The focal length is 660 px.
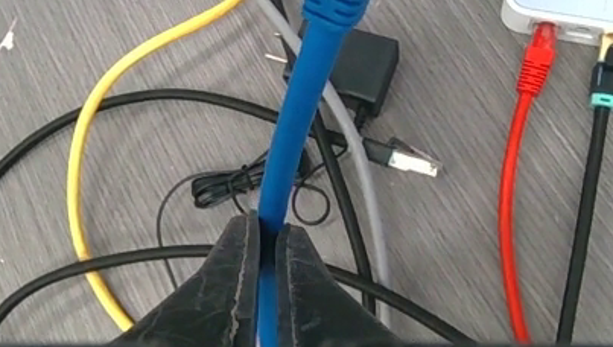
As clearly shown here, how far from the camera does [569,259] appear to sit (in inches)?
12.12

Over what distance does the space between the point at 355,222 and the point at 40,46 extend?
0.706 feet

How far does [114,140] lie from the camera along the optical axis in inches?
14.07

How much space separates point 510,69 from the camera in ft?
1.08

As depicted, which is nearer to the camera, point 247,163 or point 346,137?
point 346,137

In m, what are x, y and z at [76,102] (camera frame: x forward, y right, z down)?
(0.366, -0.130, -0.040)

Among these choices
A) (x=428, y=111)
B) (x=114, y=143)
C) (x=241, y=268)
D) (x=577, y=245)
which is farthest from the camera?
(x=114, y=143)

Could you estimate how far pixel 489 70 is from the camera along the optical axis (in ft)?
1.08

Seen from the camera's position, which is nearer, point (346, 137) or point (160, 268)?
point (346, 137)

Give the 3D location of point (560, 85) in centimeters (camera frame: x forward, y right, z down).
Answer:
(32.4, 12.3, -4.3)

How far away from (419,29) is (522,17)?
0.05 metres

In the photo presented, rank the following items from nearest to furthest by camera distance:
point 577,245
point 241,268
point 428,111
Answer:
point 241,268, point 577,245, point 428,111

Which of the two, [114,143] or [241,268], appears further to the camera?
[114,143]

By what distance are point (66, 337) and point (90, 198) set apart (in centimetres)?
7.4

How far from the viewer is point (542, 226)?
31.2 cm

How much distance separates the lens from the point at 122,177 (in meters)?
0.35

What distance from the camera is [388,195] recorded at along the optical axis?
1.073 ft

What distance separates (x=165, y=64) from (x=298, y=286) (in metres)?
0.28

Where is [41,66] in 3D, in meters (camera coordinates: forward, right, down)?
(0.375, -0.154, -0.062)

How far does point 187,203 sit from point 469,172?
0.471ft

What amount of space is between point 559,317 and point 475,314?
3.7 cm

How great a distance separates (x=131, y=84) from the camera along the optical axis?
362 millimetres

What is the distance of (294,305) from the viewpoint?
0.09m
